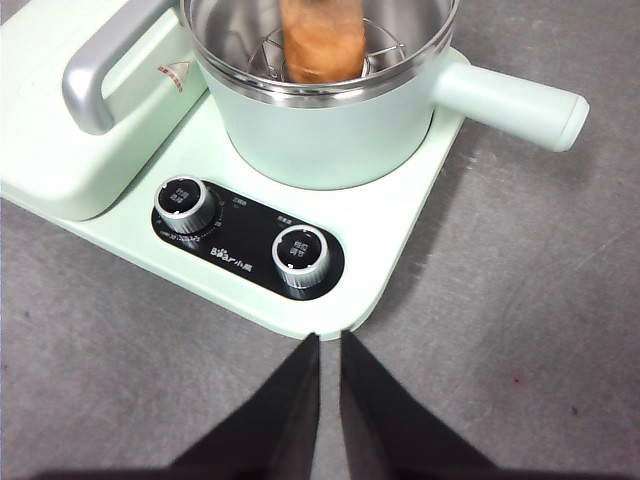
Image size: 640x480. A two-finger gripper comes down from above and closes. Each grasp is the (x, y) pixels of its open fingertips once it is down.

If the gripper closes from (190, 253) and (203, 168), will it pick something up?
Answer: No

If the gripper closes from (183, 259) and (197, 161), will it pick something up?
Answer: No

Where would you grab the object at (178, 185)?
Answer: [[160, 174], [224, 244]]

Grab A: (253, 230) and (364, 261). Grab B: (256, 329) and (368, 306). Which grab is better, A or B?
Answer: A

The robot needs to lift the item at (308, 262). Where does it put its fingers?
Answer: [[258, 271], [345, 250]]

